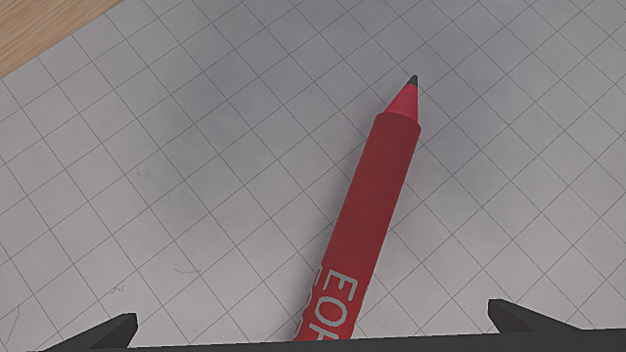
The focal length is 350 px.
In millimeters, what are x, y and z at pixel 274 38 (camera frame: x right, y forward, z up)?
(-17, 155, 62)

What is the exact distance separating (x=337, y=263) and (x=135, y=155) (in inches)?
3.67

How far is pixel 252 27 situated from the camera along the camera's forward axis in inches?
6.15

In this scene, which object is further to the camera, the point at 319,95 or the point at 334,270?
the point at 319,95

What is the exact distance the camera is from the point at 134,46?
0.501 feet

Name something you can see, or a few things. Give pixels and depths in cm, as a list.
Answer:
- marker (362, 222): 12.0 cm

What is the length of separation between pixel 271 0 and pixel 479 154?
11.6 centimetres

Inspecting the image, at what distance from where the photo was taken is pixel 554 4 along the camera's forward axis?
0.162 meters

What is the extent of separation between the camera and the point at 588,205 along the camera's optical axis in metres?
0.142

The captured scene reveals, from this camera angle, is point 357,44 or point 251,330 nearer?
point 251,330

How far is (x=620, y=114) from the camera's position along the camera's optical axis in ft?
0.495

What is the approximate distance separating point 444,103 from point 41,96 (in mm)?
173

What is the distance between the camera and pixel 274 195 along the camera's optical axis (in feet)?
0.459

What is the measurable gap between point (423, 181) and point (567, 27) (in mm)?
103

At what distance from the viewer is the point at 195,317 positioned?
129 mm

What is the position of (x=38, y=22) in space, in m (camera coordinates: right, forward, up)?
(-0.124, 0.156, 0.069)

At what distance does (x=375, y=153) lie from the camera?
127 mm
